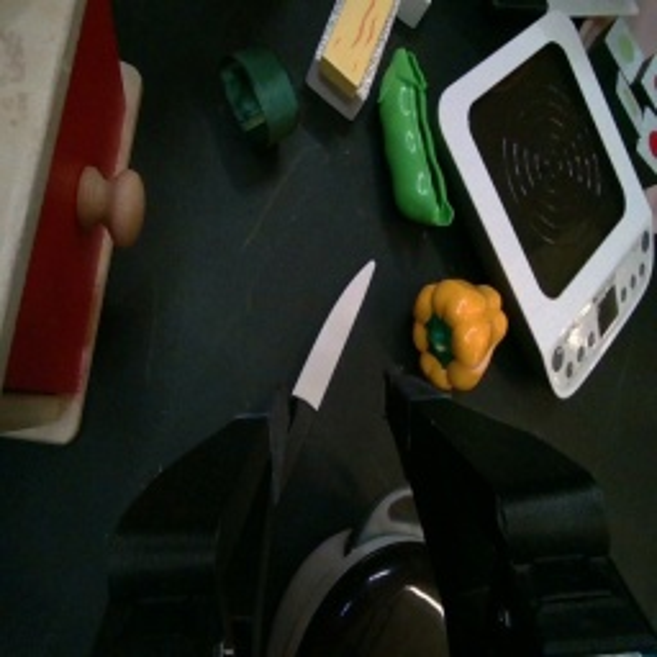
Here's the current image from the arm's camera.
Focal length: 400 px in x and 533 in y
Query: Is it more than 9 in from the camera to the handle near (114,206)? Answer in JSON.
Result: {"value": false}
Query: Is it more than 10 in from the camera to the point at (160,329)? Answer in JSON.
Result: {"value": false}
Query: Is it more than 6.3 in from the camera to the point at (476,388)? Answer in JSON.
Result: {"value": true}
